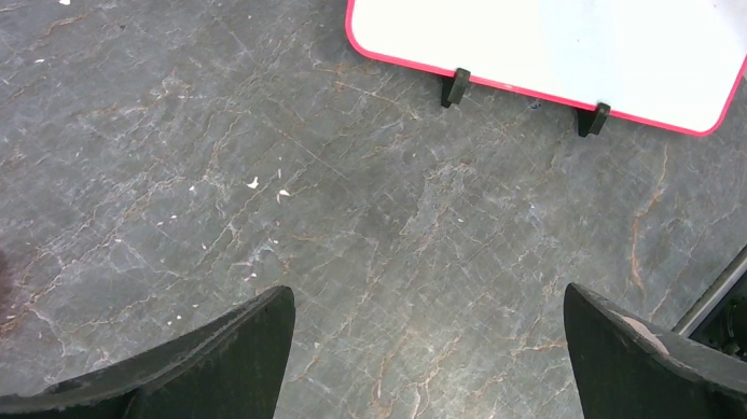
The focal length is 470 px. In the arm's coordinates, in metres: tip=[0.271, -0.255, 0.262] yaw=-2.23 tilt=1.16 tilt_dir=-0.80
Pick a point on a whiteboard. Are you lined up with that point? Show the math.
Whiteboard: pixel (636, 44)
Going straight down, the gripper lands at: (337, 336)
Error right in the picture ≈ 0.270 m
Error up in the picture ≈ 0.278 m
Picture right, in the arm's axes = (cos(yaw), sin(yaw)) = (cos(-2.23), sin(-2.23)) = (-0.612, -0.790)
Picture up, in the arm's axes = (-sin(yaw), cos(yaw)) = (0.790, -0.612)
Move = error right × picture right + error up × picture up = 0.270 × (-0.612, -0.790) + 0.278 × (0.790, -0.612) = (0.054, -0.383) m
Goal = tip + move = (0.271, -0.255) + (0.054, -0.383) = (0.325, -0.638) m
Distance to move = √(0.054² + (-0.383)²) = 0.387 m
Lined up (within 0.02 m)? 0.387 ≥ 0.02, so no
